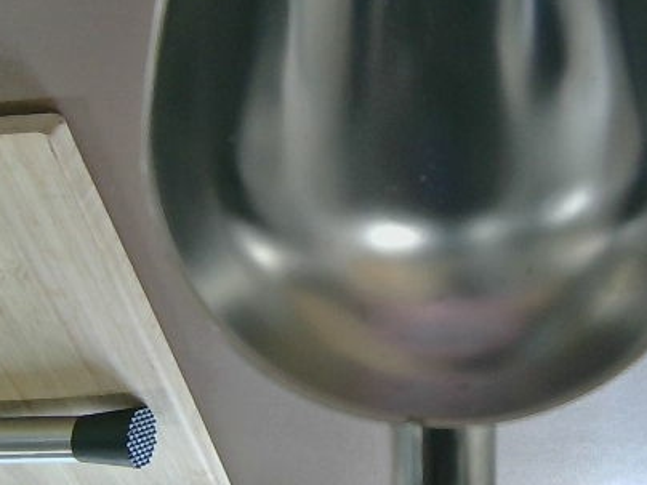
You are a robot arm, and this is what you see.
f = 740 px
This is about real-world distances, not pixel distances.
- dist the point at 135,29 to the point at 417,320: 215 millimeters
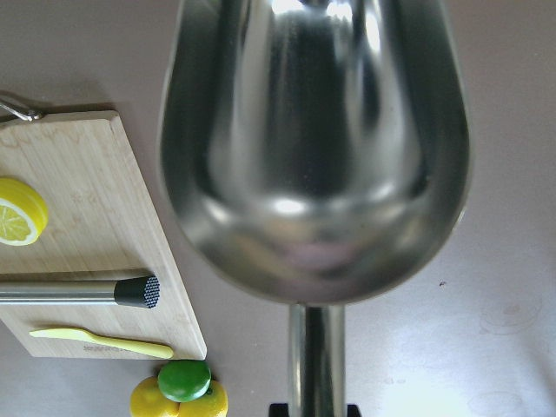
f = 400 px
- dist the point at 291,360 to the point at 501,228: 322 millimeters
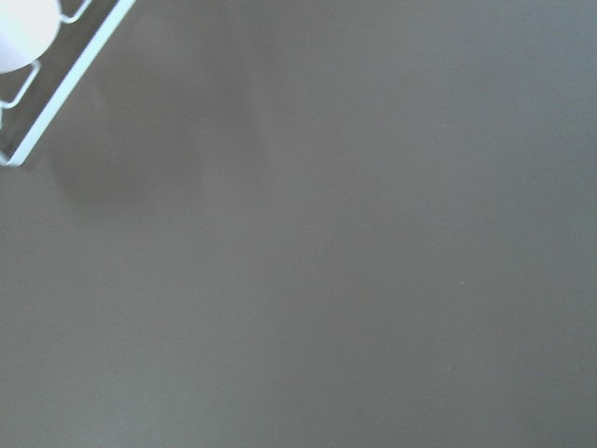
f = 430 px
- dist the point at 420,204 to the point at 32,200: 293 millimeters
